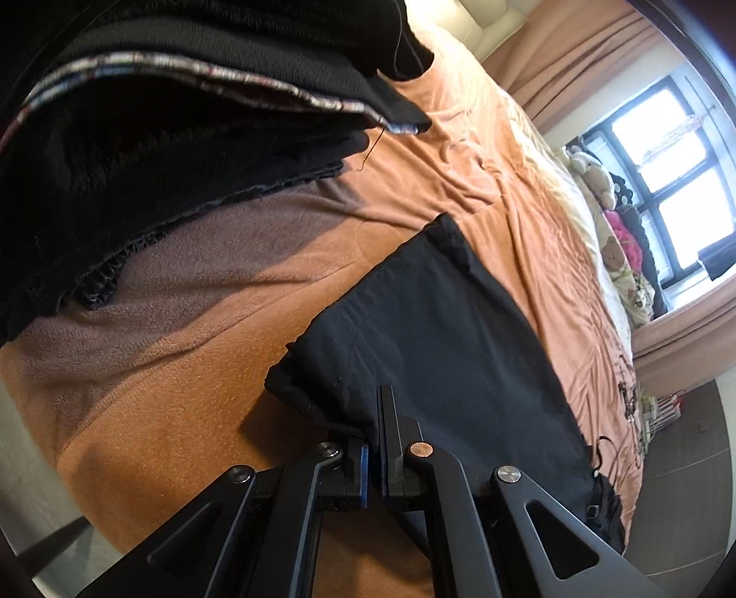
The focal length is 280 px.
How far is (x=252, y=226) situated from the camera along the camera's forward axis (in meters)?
0.16

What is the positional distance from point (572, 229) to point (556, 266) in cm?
41.8

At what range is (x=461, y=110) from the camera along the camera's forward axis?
386 millimetres

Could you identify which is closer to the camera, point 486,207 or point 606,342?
point 486,207

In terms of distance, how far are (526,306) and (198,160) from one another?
369mm

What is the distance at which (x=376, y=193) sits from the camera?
0.24 metres

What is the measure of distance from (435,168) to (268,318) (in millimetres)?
309

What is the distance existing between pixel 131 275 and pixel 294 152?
4.81 inches

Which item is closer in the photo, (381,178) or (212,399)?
(212,399)

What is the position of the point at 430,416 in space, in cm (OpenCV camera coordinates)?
(3.5, 5.6, 15.4)

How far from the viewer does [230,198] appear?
146mm

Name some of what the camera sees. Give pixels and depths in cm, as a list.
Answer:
- orange bedspread (193, 368): 11.0 cm
- black pants (442, 350): 17.6 cm

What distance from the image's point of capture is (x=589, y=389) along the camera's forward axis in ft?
1.29

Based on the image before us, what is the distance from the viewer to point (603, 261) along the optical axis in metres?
1.16

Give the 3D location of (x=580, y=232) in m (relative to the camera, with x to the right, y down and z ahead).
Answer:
(0.696, -0.282, 0.708)

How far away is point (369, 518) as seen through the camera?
0.12 m

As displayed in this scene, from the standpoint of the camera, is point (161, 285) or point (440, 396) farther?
point (440, 396)

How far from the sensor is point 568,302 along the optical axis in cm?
43.2
